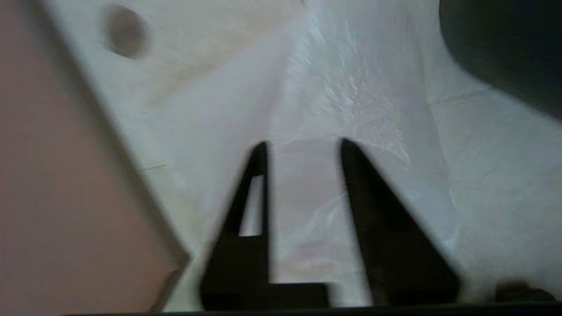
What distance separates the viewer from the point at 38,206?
31.6 cm

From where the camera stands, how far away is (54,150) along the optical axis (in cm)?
34.7

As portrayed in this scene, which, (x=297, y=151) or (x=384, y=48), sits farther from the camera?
(x=297, y=151)

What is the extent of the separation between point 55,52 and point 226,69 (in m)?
0.224

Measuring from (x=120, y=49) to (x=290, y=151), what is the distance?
10.74 inches

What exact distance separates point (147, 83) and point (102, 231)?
211 millimetres

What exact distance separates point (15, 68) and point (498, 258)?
2.323 feet

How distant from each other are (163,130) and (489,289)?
58.1 cm

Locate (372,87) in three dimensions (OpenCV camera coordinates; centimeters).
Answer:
(12.1, -9.9, 36.9)

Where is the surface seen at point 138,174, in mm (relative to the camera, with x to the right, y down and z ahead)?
(-226, 18, 466)

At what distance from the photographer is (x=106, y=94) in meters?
0.424

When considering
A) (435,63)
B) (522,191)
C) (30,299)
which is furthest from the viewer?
(522,191)

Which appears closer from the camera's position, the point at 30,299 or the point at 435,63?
the point at 30,299

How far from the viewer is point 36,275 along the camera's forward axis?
0.298m

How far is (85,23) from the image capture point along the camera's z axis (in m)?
0.387

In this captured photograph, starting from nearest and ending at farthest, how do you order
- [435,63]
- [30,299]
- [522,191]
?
[30,299] < [435,63] < [522,191]

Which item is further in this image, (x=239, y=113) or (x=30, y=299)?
(x=239, y=113)

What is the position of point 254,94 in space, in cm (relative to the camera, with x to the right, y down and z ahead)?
(-3.2, -9.4, 39.1)

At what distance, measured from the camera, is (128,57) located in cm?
39.8

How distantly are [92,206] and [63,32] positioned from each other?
0.794 feet

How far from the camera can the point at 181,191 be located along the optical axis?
1.544ft

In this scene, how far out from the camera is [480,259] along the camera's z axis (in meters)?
0.459

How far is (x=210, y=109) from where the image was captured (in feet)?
1.347
